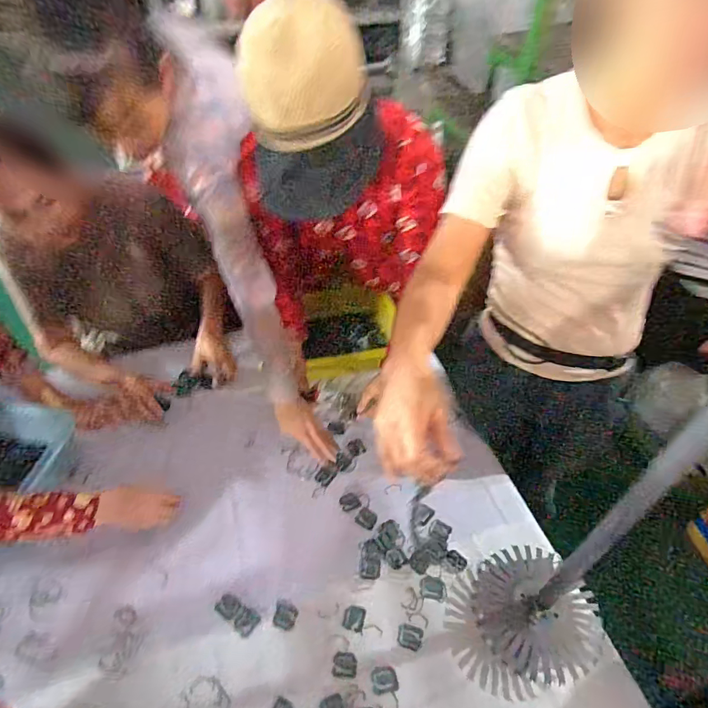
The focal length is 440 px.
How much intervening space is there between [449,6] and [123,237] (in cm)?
210.5

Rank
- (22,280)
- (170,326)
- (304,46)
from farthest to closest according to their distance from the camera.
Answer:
(170,326) → (22,280) → (304,46)

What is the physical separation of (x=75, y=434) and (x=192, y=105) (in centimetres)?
66.3

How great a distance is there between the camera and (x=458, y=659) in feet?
2.248

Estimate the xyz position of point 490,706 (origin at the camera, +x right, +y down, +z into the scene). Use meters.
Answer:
(0.211, 0.549, 0.644)

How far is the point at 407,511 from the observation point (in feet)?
2.826

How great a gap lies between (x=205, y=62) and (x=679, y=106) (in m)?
0.720

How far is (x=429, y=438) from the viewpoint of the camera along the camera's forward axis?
42.7 cm

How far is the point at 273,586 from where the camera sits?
30.00 inches

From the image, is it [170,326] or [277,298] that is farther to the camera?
[170,326]

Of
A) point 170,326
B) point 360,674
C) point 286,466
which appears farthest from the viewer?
point 170,326

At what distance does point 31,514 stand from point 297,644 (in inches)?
18.64

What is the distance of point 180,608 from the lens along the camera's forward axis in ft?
2.440

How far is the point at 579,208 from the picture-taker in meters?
0.613

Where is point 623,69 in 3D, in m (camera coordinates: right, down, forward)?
(0.311, -0.325, 0.532)

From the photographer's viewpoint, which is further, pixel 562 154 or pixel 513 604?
pixel 513 604

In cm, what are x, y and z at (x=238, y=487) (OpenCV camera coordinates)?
(-23.3, 27.3, 88.5)

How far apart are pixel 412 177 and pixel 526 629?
2.599 ft

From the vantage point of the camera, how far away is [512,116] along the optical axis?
23.10 inches

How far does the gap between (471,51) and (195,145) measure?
219.1 cm

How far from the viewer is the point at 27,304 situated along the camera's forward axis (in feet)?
3.407

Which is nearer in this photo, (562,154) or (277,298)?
(562,154)

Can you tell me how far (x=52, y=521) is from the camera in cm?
71.9
